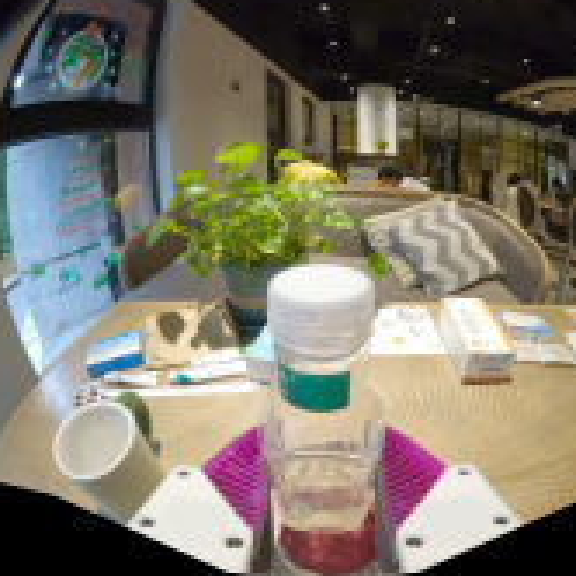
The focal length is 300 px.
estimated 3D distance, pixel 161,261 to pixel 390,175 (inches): 88.0
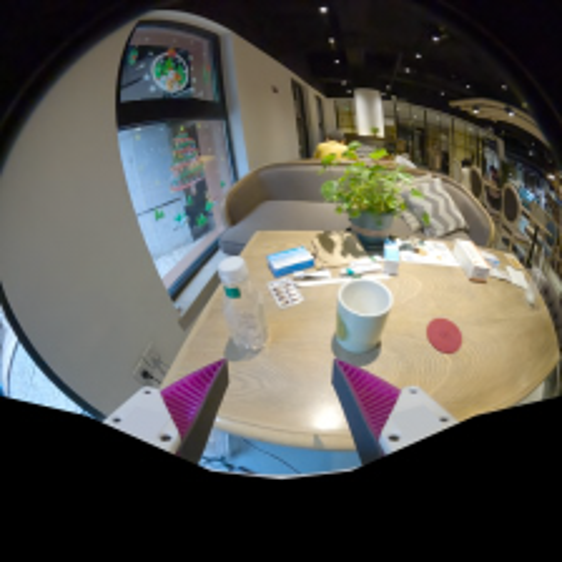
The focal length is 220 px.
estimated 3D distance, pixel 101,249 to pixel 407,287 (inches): 36.7
